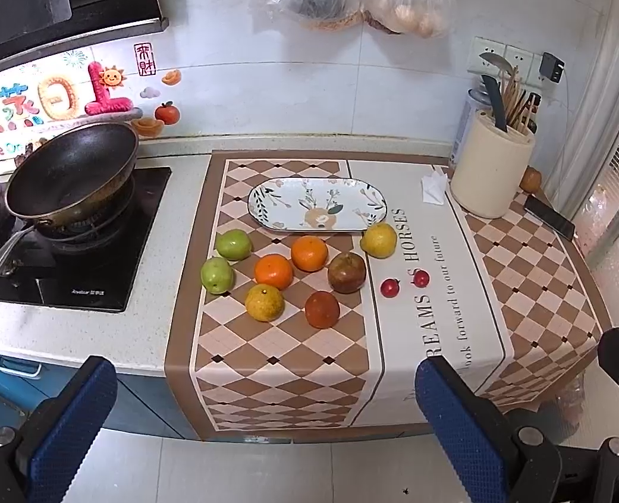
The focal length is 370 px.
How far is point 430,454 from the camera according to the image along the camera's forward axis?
1.121 metres

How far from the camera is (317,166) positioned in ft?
2.779

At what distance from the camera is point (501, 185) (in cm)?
69.5

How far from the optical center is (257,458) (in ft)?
3.532

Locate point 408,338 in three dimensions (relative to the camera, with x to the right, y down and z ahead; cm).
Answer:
(16.1, 13.8, 56.3)

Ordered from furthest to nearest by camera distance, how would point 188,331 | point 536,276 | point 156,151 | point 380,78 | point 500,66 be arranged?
point 156,151 → point 380,78 → point 536,276 → point 500,66 → point 188,331

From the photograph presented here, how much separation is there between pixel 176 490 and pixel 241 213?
952 millimetres

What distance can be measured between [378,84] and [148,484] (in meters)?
1.372

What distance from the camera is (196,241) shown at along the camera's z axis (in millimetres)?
670

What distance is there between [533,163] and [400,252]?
62.1 centimetres

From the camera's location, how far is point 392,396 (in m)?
0.595

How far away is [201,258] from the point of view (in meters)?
0.641

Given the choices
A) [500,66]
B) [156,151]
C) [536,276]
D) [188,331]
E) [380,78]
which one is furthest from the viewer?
[156,151]

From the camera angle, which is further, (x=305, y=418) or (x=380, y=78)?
(x=380, y=78)

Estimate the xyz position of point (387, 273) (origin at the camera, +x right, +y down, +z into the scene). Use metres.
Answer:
(0.141, 0.039, 0.649)

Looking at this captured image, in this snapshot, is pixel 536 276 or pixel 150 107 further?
pixel 150 107

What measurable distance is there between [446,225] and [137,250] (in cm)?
63.2

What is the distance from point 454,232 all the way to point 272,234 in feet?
1.251

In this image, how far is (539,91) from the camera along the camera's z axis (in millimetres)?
752

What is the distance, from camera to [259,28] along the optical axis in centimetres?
64.6

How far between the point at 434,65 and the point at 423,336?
0.589m

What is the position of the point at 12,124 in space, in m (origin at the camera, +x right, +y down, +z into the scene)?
(-0.799, -0.356, 0.707)

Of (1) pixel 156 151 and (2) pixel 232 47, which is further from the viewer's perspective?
(1) pixel 156 151
